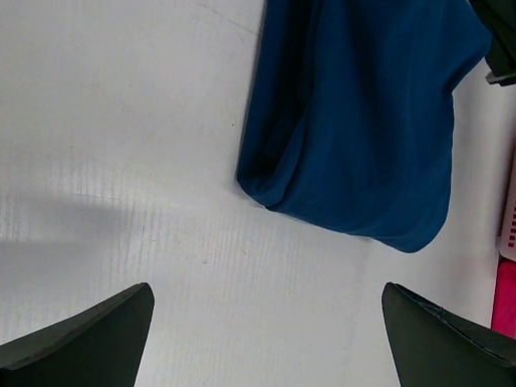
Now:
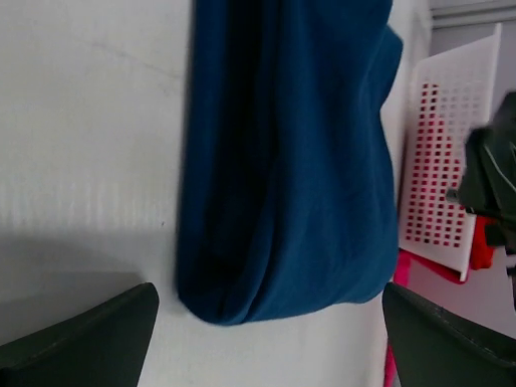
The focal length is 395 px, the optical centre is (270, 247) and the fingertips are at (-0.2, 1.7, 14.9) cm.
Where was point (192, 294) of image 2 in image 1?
[245, 179]
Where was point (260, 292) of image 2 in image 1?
[290, 182]
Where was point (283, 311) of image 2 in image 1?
[313, 211]
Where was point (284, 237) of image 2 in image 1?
[310, 144]
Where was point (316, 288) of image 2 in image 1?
[345, 203]
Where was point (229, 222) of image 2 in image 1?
[278, 135]
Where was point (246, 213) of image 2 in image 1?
[290, 129]
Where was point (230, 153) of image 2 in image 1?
[286, 90]
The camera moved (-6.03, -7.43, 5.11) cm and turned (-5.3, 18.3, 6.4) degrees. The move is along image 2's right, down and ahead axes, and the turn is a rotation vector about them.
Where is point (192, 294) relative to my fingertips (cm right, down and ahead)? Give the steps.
Same point in image 1: (245, 179)
Lens distortion: small
With the camera's turn undone = (245, 179) rotated by (5.3, -18.3, -6.4) degrees = (98, 144)
Shift in y = 144 - 294 = -150 px
Pixels from centre = 144 - 247 = -103 px
Depth = (focal length * move down - pixels from centre * move ahead) / shift = (395 * (-7.43) - (-103) * 5.11) / (-150) = (-2934.85 - (-526.33)) / (-150) = -2408.52 / (-150) = 16.1 cm
Right of the camera = (x - centre x) * depth / focal length = (192 - 270) * 16.1 / 395 = -3.2 cm
Down from the camera = (y - centre y) * depth / focal length = (294 - 247) * 16.1 / 395 = 1.9 cm
From the fingertips = (right, down, depth) - fingertips = (-3.2, 1.9, 16.1) - (-0.2, 1.7, 14.9) = (-3.0, 0.2, 1.2) cm
Between the fingers? maybe
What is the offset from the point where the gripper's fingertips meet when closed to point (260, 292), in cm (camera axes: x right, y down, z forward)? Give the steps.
Same point in image 1: (290, 182)
Lens distortion: small
With the camera's turn undone = (290, 182) rotated by (5.3, -18.3, -6.4) degrees = (150, 146)
Shift in y = 146 - 292 = -146 px
Pixels from centre = 146 - 247 = -101 px
Depth = (focal length * move down - pixels from centre * move ahead) / shift = (395 * (-7.43) - (-101) * 5.11) / (-146) = (-2934.85 - (-516.11)) / (-146) = -2418.74 / (-146) = 16.6 cm
Right of the camera = (x - centre x) * depth / focal length = (260 - 270) * 16.6 / 395 = -0.4 cm
Down from the camera = (y - centre y) * depth / focal length = (292 - 247) * 16.6 / 395 = 1.9 cm
From the fingertips = (right, down, depth) - fingertips = (-0.4, 1.9, 16.6) - (-0.2, 1.7, 14.9) = (-0.2, 0.2, 1.7) cm
Between the fingers? maybe
